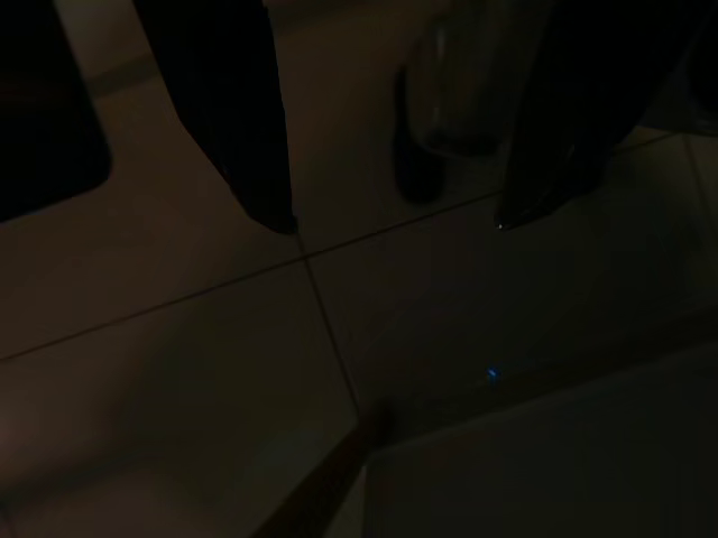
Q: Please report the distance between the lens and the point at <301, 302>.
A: Estimated at 642mm.
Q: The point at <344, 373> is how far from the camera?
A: About 648mm.
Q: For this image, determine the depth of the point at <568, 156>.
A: Roughly 77mm.
